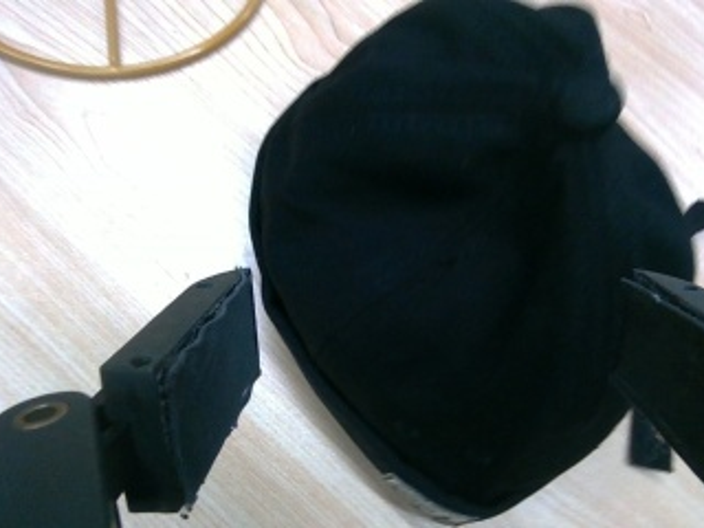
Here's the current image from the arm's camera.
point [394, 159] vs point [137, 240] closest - Point [394, 159]
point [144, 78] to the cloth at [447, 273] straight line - 18cm
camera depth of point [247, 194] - 22cm
